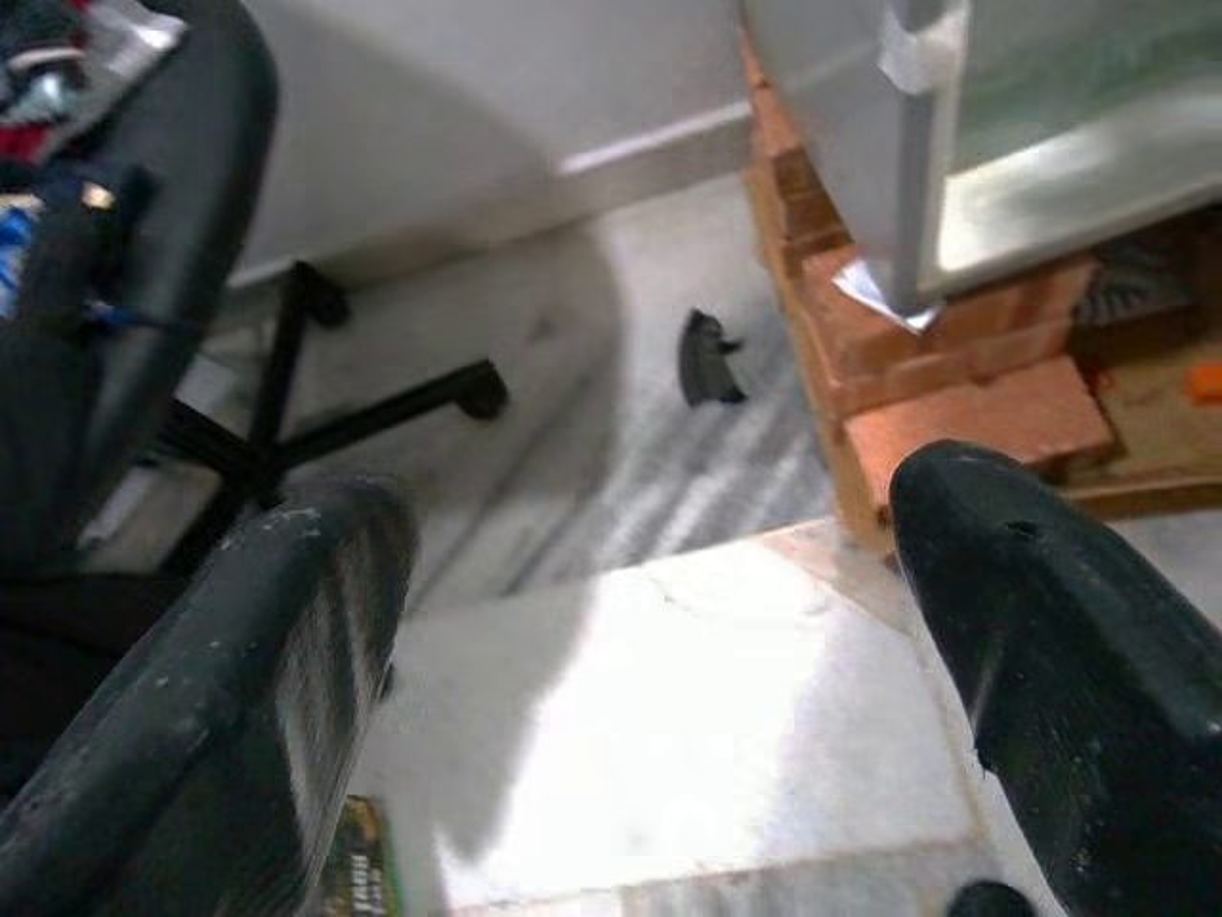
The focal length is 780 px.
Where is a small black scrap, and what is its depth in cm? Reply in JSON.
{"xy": [711, 360], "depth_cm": 89.3}
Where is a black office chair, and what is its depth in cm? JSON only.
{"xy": [172, 304], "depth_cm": 46.9}
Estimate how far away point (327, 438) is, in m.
0.885
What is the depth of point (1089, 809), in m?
0.065
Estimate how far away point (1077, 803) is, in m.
0.066
